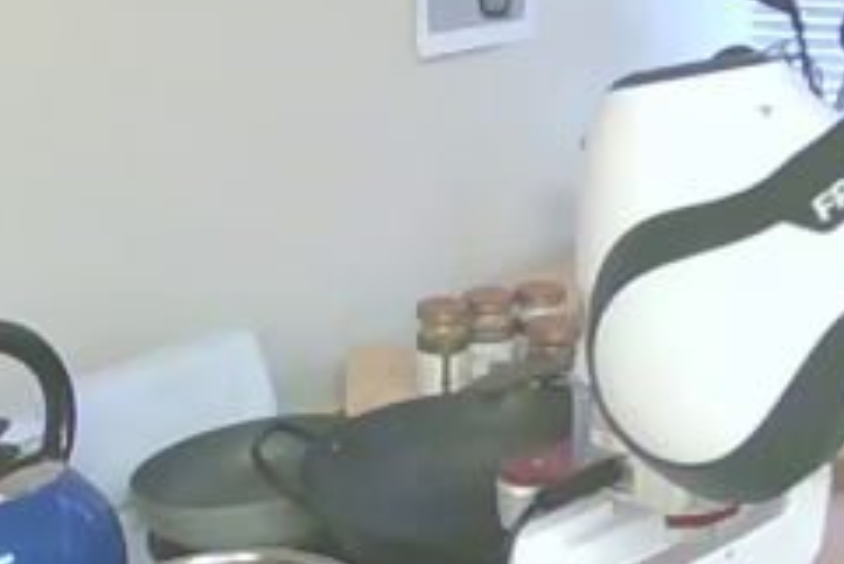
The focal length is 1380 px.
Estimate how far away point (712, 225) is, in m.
0.427
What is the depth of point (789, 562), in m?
0.660
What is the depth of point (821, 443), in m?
0.427
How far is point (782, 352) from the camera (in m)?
0.415
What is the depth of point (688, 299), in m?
0.430
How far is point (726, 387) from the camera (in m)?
0.427
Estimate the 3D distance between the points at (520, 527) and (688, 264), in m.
0.157
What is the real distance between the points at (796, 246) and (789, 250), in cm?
0.2
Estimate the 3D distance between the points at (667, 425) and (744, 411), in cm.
2.7
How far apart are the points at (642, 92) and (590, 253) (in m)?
0.068
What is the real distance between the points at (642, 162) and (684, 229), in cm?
10.6
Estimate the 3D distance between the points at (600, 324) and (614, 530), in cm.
13.8
